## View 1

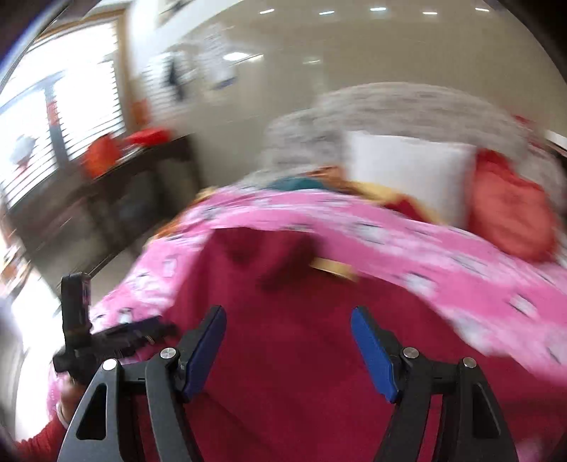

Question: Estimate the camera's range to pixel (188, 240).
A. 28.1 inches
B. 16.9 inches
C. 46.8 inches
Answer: B

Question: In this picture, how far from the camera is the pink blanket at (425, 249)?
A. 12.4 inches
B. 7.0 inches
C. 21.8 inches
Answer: A

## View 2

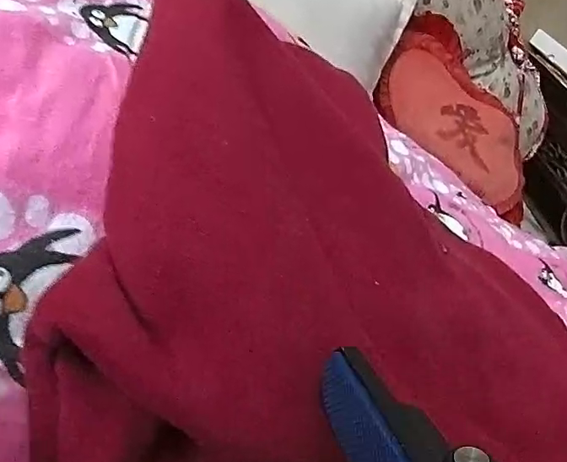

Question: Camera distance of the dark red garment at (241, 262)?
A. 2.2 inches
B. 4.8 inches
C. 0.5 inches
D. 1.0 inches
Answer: B

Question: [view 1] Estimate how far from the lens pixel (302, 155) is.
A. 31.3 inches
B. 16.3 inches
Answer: A

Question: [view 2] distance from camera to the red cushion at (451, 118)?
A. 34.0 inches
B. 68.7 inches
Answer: A

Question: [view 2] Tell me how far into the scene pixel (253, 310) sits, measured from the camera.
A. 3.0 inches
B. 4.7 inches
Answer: B

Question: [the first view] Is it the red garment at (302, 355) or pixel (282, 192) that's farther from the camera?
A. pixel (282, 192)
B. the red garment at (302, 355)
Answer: A

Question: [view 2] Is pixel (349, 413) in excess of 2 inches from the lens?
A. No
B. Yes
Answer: B

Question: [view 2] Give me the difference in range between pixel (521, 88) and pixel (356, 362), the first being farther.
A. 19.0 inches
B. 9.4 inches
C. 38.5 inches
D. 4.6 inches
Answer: C

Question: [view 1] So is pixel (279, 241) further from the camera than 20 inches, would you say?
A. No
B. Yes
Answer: A

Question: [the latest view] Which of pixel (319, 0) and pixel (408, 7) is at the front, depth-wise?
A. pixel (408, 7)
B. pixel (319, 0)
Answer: B

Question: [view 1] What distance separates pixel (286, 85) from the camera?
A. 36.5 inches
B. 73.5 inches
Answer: A

